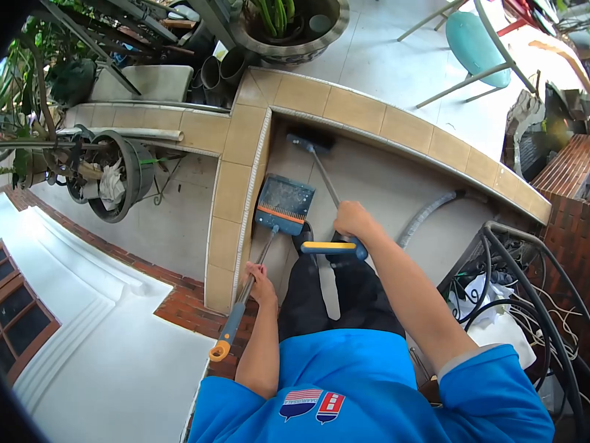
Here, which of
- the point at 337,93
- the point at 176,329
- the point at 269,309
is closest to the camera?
the point at 269,309

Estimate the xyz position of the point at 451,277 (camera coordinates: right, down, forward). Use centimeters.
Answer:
(62.8, 23.7, 74.3)

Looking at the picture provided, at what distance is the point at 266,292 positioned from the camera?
0.54 metres

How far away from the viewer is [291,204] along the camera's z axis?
43.93 inches

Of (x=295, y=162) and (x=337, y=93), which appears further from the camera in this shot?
(x=295, y=162)

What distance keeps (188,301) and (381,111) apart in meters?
1.37

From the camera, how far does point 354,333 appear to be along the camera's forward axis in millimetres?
492

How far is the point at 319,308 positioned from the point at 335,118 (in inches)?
27.66

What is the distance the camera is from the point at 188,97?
38.01 inches

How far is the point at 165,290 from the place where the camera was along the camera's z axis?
3.656 feet

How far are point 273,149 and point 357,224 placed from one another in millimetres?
773

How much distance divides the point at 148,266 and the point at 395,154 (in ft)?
5.18

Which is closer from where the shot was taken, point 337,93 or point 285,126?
point 337,93

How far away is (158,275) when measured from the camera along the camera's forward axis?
4.048 ft

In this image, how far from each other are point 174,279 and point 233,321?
43.90 inches

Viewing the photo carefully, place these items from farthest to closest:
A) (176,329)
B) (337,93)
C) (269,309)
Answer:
(176,329), (337,93), (269,309)

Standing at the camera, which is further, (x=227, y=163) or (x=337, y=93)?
(x=227, y=163)

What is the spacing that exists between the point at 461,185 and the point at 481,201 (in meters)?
0.27

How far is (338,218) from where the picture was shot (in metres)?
0.46

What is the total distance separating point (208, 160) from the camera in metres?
1.10

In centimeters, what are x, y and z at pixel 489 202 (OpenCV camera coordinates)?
(118.1, -10.8, 100.9)

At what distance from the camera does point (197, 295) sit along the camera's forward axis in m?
1.20

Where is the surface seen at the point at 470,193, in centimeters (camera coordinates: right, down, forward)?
(99.9, -15.2, 101.0)
